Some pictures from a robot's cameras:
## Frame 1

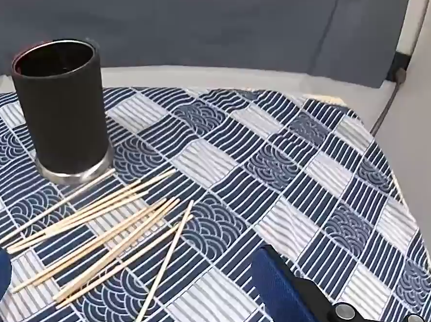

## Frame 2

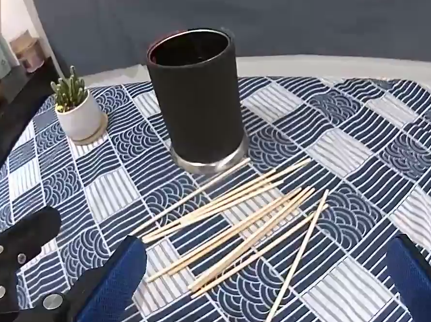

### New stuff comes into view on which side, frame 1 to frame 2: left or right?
Left.

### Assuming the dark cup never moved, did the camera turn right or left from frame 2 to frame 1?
Right.

